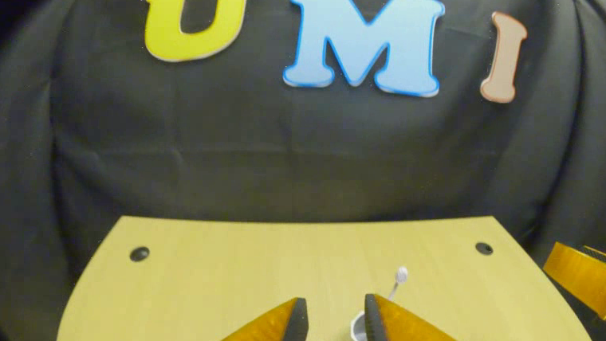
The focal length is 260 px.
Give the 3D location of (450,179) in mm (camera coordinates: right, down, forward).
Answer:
(449, 26, 684)

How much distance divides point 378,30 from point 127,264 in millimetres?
875

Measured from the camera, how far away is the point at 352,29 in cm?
52.8

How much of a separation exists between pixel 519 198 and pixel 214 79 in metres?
1.143

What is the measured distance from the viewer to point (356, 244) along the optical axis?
0.580 m

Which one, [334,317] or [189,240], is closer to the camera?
[334,317]

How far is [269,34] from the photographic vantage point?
1.789 ft

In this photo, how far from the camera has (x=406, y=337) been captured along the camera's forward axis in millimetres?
82

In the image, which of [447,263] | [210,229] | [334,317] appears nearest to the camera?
[334,317]

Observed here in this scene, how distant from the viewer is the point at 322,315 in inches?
15.22

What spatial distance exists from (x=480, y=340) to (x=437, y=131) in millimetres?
604

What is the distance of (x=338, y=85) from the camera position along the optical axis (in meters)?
0.592

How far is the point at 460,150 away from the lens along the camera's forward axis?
0.651m

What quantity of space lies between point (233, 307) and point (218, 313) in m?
0.033

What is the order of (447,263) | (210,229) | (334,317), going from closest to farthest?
(334,317), (447,263), (210,229)

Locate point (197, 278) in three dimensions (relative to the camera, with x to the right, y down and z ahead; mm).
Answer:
(-227, 248, 451)

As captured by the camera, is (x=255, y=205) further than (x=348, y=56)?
Yes

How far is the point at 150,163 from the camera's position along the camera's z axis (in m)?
0.643

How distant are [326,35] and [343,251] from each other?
1.940ft

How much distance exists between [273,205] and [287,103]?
12.26 inches

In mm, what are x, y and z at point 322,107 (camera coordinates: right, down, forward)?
(46, -179, 611)

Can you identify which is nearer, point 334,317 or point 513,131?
point 334,317

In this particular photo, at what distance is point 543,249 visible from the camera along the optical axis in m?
0.698
